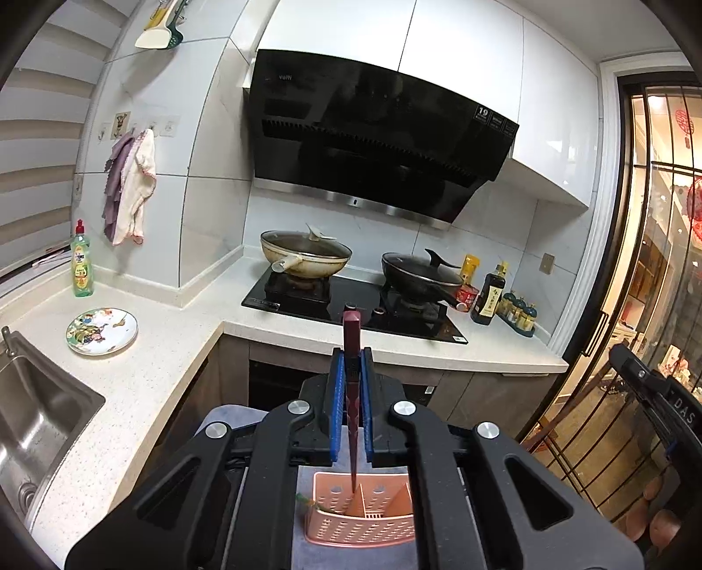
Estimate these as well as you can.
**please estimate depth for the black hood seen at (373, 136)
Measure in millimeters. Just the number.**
762

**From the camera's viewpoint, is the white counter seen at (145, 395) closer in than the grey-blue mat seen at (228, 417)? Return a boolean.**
true

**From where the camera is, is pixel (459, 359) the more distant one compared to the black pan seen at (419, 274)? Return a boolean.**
false

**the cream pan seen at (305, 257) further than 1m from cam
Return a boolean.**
false

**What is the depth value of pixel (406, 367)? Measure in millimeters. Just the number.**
749

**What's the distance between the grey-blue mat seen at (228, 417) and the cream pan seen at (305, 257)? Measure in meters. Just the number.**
0.488

